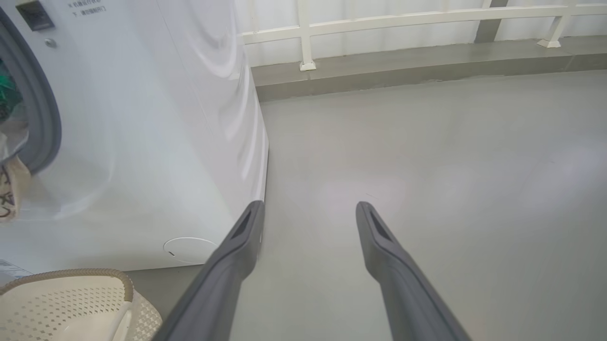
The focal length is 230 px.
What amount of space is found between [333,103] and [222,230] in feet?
2.269

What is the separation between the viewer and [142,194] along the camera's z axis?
31.4cm

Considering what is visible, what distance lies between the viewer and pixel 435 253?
1.434 ft

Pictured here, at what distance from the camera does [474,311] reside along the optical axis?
1.171 ft

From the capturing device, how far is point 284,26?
0.912 metres

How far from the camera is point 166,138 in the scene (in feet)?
0.830

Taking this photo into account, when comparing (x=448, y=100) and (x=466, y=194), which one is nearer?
(x=466, y=194)

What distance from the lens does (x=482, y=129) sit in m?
0.698

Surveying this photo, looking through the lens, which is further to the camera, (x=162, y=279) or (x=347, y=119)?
(x=347, y=119)

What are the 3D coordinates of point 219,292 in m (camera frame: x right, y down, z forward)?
(-0.022, 0.033, 0.062)

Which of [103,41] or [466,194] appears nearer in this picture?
[103,41]

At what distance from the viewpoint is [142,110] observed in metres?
0.229

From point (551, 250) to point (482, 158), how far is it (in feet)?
0.885

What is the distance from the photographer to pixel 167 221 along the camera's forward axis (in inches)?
14.06

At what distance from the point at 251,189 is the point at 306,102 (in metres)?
0.560

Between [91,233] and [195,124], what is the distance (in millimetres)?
292

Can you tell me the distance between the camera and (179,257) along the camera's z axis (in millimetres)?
434

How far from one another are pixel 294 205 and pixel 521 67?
44.38 inches

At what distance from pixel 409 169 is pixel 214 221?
498 mm

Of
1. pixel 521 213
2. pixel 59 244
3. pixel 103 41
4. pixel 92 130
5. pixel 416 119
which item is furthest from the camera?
pixel 416 119

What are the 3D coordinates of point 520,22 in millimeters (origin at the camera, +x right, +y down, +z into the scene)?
(1004, -677, 1001)

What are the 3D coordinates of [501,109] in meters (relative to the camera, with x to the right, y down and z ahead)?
(0.677, -0.205, 0.762)

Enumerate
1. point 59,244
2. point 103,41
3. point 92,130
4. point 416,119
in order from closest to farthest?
point 103,41, point 92,130, point 59,244, point 416,119
